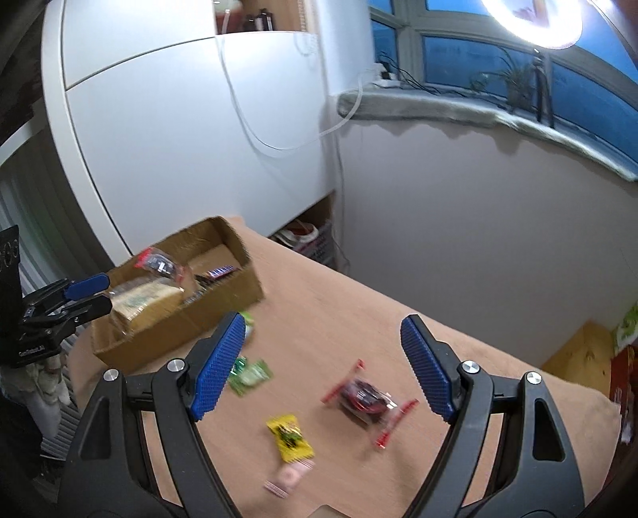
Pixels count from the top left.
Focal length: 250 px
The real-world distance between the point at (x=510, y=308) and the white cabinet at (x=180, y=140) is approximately 0.945 m.
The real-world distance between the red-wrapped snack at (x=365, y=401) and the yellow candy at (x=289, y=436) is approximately 0.078 m.
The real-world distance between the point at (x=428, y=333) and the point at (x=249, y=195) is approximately 0.538 m.
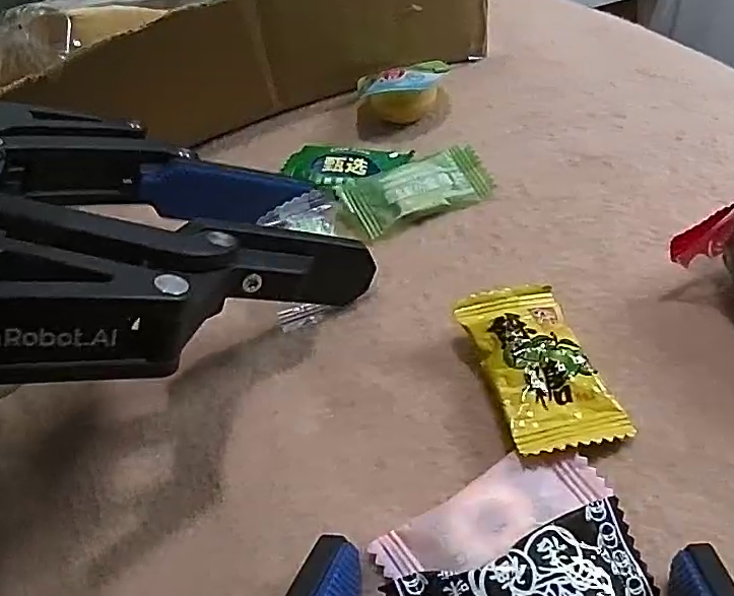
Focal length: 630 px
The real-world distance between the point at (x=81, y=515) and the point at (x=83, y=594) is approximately 0.022 m.
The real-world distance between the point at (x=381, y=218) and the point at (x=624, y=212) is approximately 0.075 m.
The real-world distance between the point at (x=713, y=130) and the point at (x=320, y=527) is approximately 0.197 m.
